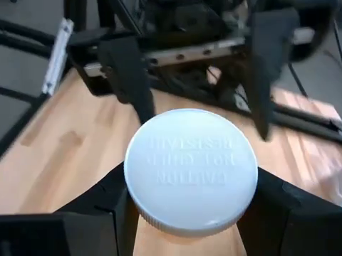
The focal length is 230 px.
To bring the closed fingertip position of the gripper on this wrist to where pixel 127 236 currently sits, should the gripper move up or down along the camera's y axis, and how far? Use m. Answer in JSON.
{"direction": "down", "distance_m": 0.017}

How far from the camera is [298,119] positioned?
1.997 feet

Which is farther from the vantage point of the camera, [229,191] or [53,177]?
[53,177]

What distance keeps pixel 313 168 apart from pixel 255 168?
0.537m

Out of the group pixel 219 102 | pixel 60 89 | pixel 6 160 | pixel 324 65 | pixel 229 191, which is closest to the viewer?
pixel 229 191

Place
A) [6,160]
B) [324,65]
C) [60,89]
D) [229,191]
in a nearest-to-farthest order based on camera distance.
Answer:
[229,191], [6,160], [60,89], [324,65]

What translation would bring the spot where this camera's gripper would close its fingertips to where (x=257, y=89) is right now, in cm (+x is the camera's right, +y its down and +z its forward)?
(4.1, -4.0, 2.2)

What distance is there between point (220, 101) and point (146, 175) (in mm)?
509

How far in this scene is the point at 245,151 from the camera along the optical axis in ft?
0.243

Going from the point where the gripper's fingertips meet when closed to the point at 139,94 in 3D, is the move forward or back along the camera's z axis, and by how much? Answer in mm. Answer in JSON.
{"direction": "forward", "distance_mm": 25}

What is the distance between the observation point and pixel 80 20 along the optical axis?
1.480 ft

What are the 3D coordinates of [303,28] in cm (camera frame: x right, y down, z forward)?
(9.2, -7.0, 16.0)

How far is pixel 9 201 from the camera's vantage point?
0.978 feet

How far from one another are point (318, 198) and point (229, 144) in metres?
0.030

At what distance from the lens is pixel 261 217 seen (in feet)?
0.249

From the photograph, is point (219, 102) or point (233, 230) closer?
point (233, 230)

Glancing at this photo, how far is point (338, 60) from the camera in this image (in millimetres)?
3598

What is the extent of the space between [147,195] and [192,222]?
15 mm

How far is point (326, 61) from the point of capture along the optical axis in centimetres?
343.0

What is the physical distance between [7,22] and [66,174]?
42.5 cm

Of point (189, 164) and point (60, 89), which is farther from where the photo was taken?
point (60, 89)

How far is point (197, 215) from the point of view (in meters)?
0.065

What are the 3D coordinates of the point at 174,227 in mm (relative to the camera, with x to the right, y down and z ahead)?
(1, 27, 64)

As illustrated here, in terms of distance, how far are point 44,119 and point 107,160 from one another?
13.8 centimetres

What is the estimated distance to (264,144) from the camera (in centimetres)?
52.3

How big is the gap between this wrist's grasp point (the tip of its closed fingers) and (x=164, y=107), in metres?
0.411

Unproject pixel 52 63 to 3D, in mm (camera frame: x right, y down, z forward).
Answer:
(-232, -128, 445)
